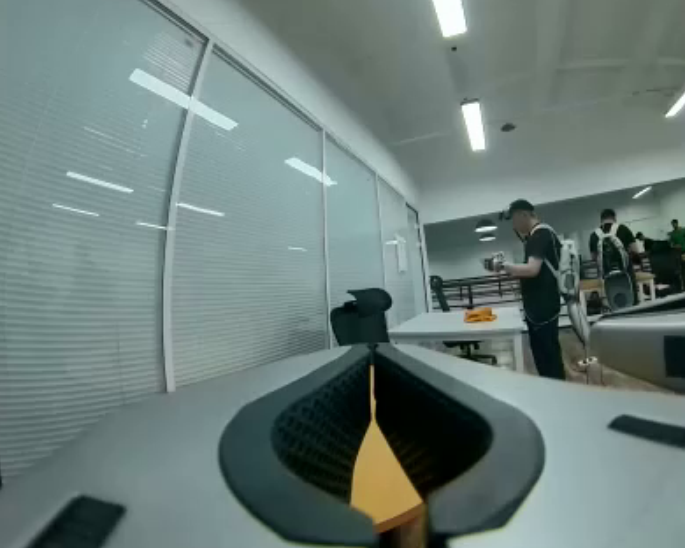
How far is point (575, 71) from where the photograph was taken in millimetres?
2229

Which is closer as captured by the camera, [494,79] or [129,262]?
[129,262]

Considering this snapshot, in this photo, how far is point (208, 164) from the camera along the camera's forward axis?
107.4 centimetres

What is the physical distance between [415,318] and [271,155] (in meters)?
1.923

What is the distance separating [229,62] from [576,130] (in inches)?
221.19

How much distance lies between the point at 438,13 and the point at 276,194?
1.662 meters

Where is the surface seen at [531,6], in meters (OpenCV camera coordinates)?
(1.960, -2.744, 1.478)

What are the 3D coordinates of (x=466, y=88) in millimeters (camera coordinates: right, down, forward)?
(1716, -2555, 2879)

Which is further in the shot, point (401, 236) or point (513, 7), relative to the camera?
point (401, 236)

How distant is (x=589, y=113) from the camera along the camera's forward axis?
302.1 centimetres

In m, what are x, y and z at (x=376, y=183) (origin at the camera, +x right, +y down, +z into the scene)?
(0.393, -1.054, 2.955)

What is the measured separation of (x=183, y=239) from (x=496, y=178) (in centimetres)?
494.7

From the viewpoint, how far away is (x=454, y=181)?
4503mm

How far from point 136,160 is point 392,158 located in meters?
3.415

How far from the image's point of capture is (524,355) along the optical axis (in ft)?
9.825

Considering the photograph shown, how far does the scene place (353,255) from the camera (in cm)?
227.9

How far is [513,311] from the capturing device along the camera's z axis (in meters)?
2.051

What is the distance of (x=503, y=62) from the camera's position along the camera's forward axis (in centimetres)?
234.3

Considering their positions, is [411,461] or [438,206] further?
[438,206]

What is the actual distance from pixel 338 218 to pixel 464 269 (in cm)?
409.2

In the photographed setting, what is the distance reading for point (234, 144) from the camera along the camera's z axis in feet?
3.937

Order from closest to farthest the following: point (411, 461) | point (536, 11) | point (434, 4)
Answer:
point (411, 461)
point (434, 4)
point (536, 11)

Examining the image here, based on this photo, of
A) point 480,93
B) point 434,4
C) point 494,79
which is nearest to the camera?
point 434,4
